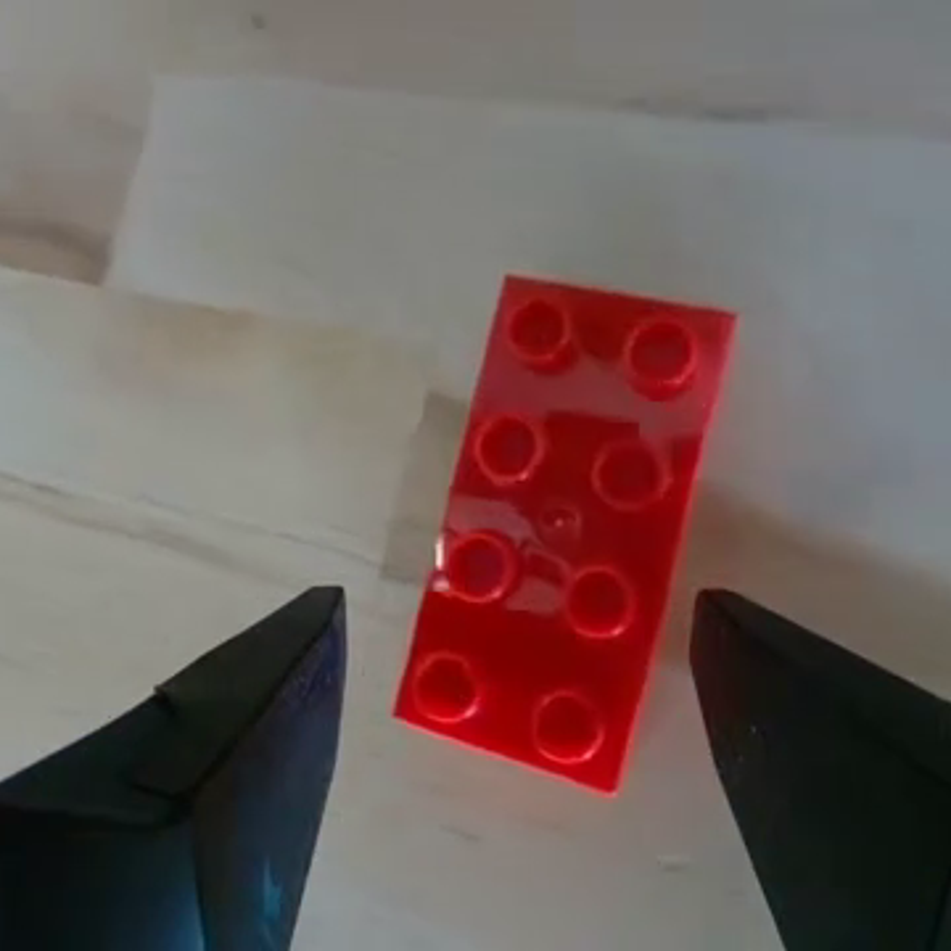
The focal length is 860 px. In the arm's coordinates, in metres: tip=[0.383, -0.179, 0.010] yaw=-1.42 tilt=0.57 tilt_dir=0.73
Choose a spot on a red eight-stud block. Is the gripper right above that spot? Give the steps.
Red eight-stud block: pixel (569, 532)
Where the gripper would land: (533, 632)
Error right in the image ≈ 0.005 m
Error up in the image ≈ 0.012 m
Image right, in the arm's axes = (cos(yaw), sin(yaw)) = (cos(-1.42), sin(-1.42)) = (0.150, -0.989)
Image up, in the arm's axes = (-sin(yaw), cos(yaw)) = (0.989, 0.150)
Move = error right * image right + error up * image up = 0.005 * (0.150, -0.989) + 0.012 * (0.989, 0.150) = (0.013, -0.003) m
Goal = tip + move = (0.383, -0.179) + (0.013, -0.003) = (0.396, -0.182) m
Length of the move = sqrt(0.013^2 + (-0.003)^2) = 0.013 m
Lined up (within 0.02 m)? 0.013 < 0.02, so yes
